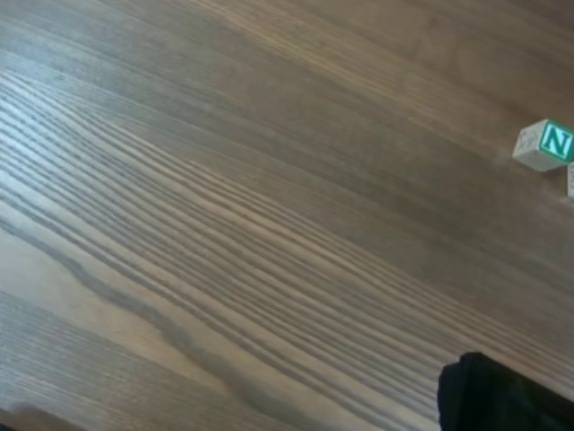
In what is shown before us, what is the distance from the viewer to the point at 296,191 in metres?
0.420

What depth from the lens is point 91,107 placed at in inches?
15.30

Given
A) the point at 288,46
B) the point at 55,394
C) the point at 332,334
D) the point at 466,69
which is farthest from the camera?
the point at 466,69

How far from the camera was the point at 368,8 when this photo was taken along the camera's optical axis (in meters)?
0.462

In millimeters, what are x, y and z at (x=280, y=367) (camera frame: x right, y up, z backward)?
(-6, -116, -396)

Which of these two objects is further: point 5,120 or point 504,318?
point 504,318

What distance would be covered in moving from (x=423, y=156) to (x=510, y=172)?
0.078m

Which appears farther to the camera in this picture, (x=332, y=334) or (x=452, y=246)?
(x=452, y=246)

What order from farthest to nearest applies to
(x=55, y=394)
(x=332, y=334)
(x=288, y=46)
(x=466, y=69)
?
(x=466, y=69), (x=288, y=46), (x=332, y=334), (x=55, y=394)

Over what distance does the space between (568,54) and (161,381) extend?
1.506 feet

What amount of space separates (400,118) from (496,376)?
382 mm

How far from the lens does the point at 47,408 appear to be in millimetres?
350

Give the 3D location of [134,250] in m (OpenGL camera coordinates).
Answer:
(-0.117, -0.027, -0.381)

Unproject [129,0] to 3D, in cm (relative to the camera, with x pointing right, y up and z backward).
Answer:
(-13.2, 18.1, -40.9)

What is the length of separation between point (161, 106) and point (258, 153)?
8.8cm

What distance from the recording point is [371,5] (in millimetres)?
463

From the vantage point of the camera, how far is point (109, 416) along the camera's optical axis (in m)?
0.360

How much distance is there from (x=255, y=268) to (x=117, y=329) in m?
0.115

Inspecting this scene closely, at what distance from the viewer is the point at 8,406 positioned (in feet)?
1.128

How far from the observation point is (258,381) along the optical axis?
0.390m

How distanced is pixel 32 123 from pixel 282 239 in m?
0.218

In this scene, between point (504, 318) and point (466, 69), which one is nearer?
point (504, 318)

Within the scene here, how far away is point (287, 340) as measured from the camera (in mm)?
400
